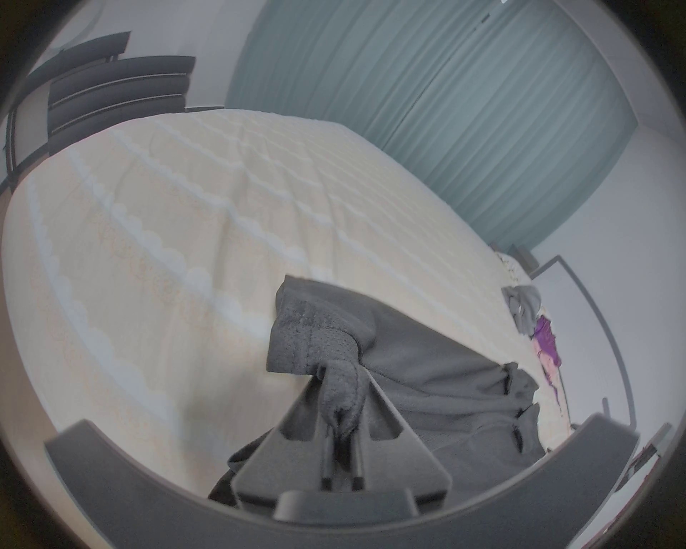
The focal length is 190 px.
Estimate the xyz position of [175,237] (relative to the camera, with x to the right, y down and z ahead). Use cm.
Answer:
(-12.8, -2.8, 11.1)

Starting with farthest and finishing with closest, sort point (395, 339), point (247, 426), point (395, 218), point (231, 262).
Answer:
1. point (395, 218)
2. point (395, 339)
3. point (231, 262)
4. point (247, 426)

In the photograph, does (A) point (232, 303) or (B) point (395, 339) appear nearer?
(A) point (232, 303)

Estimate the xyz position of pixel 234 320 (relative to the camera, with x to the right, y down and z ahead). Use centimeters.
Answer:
(-7.1, 3.0, 11.1)

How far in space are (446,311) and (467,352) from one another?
69 mm

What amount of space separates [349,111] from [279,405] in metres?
1.684

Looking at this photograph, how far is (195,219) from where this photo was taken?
0.422 feet

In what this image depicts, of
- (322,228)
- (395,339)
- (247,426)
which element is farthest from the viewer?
(322,228)

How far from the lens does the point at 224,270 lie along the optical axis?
12.5 centimetres

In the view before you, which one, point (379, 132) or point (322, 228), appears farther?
point (379, 132)

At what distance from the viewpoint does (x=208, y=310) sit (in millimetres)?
102

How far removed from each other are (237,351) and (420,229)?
429 mm

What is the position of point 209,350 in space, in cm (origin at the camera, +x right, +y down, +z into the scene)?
(-7.9, 4.5, 9.1)

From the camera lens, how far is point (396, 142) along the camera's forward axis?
1.199m

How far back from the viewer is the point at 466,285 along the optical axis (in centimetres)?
37.7

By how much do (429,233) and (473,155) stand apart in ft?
4.249

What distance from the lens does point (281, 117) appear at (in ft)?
1.569

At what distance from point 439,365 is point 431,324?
0.054 meters

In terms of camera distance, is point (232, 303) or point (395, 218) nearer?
point (232, 303)

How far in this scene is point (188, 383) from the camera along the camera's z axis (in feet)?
0.245

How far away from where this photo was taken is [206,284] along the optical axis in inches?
4.33

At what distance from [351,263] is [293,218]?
0.082 meters

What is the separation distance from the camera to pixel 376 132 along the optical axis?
118.7 cm
